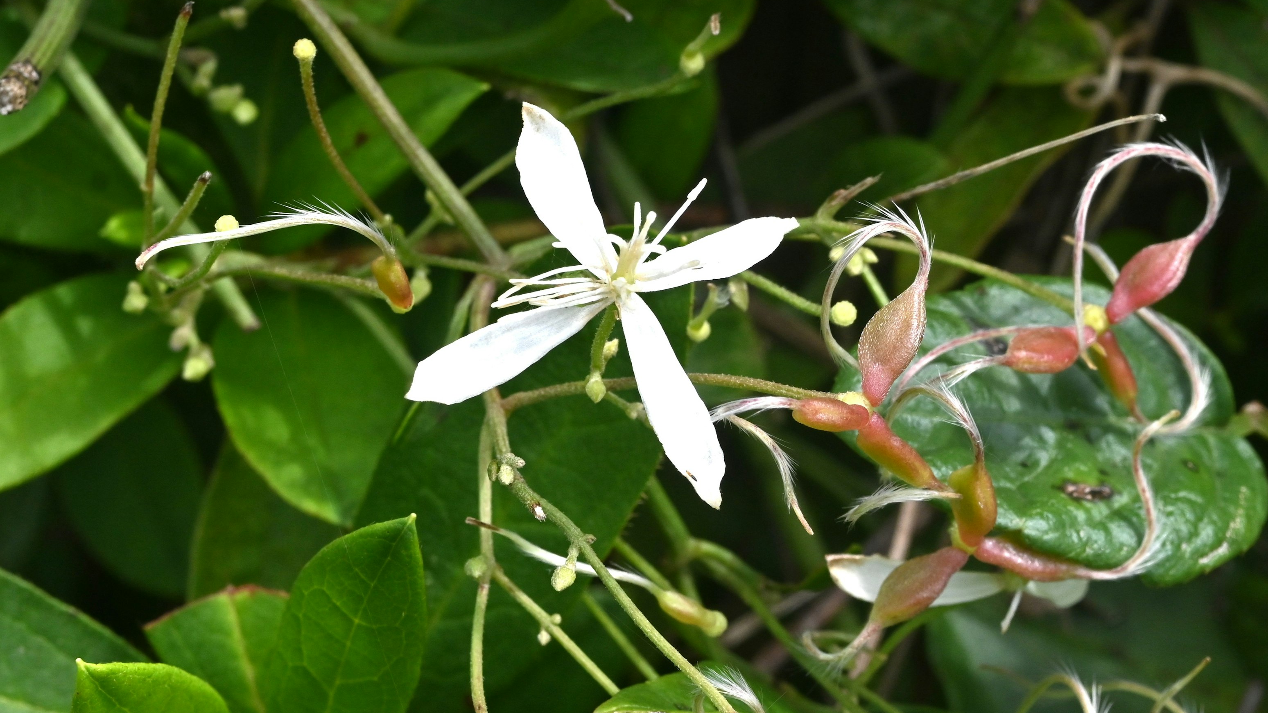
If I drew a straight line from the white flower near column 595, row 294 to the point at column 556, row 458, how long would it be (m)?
0.018 meters.

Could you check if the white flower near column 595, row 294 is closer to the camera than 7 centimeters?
No.

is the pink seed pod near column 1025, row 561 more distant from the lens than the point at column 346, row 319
No.

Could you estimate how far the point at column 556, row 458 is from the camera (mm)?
137 millimeters.

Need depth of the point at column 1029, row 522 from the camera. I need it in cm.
13.4 centimeters.

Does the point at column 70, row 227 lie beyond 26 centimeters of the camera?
No.

